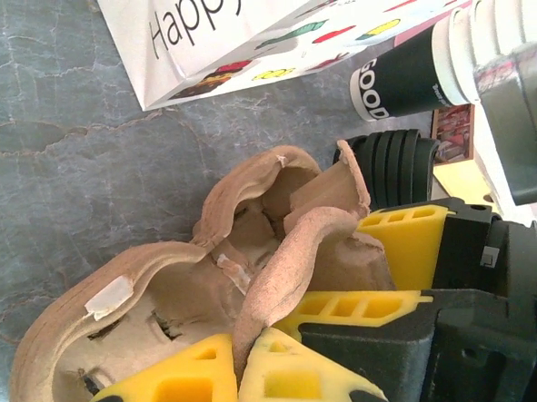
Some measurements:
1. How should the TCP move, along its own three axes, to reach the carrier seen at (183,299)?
left by 32 mm, down by 44 mm, forward by 75 mm
